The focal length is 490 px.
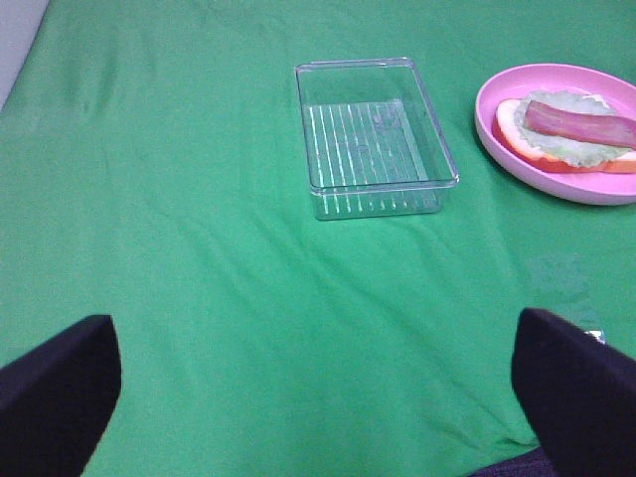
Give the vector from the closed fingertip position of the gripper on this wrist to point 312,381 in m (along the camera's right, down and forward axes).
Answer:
(-0.003, 0.090, 0.242)

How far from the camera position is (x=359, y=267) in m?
0.427

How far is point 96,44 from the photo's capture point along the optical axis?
636 mm

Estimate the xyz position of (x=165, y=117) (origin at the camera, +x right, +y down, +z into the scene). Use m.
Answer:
(-0.168, -0.110, 0.549)

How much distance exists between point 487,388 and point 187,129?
1.269 ft

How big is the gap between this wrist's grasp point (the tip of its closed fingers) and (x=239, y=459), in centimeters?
25.1

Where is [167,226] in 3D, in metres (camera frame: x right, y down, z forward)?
(-0.137, 0.009, 0.452)

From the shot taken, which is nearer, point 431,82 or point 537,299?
point 537,299

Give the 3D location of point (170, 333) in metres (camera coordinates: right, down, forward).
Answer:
(-0.114, 0.091, 0.384)

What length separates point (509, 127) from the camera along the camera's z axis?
0.511 m

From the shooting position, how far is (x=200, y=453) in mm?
331

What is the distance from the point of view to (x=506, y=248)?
0.444m

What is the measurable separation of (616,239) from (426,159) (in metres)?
0.187

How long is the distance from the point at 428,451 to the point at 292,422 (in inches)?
3.71

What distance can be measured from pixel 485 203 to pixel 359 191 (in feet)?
0.455

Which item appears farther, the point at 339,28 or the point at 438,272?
the point at 339,28

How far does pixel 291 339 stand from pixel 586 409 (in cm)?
30.4

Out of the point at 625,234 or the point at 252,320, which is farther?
the point at 625,234

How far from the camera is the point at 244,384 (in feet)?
1.184

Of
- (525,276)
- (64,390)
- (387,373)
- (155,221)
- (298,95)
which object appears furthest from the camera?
(298,95)

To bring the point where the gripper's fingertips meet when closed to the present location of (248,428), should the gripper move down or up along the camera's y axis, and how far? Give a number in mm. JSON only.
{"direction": "down", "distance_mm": 115}

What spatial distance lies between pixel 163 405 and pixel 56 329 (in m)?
0.110

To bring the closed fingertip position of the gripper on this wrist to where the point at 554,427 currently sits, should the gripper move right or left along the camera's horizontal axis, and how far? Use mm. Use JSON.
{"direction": "right", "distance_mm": 50}

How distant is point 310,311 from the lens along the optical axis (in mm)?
399

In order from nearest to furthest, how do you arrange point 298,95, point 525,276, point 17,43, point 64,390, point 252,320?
point 64,390 < point 252,320 < point 525,276 < point 298,95 < point 17,43

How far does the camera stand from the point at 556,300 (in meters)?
0.411

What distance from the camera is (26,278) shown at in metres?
0.413
